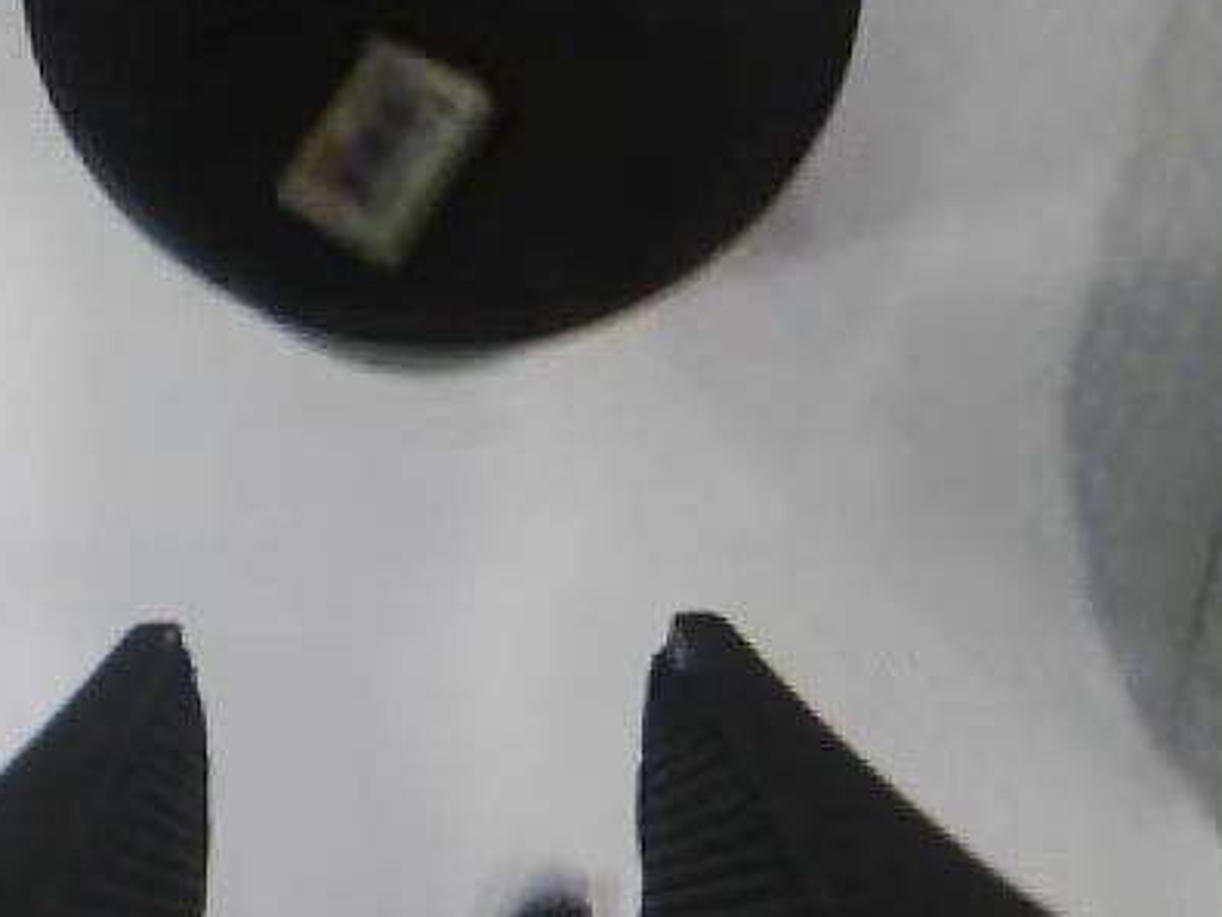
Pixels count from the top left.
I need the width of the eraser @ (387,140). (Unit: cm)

2.3 cm

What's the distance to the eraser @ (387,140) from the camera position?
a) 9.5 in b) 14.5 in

a

